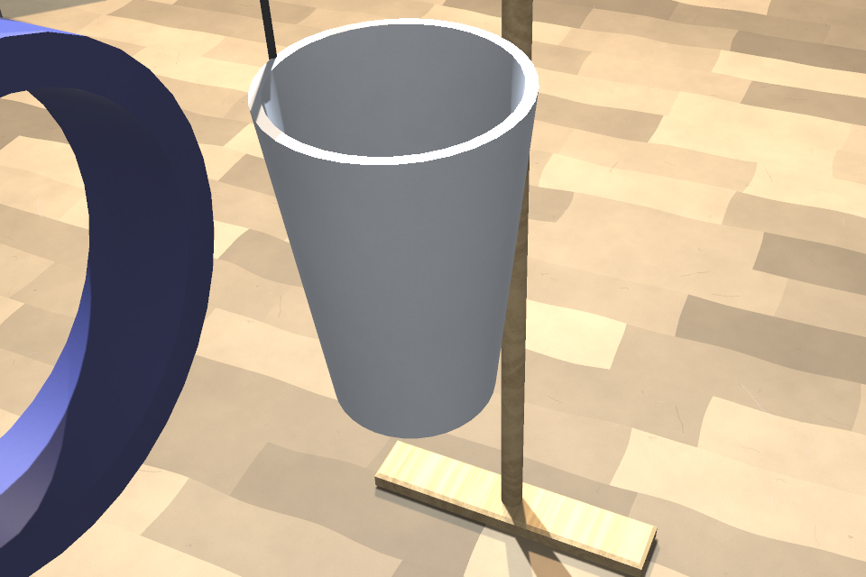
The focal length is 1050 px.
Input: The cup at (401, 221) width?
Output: Best guess: 2.2 inches.
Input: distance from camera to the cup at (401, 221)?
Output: That's 8.9 inches.
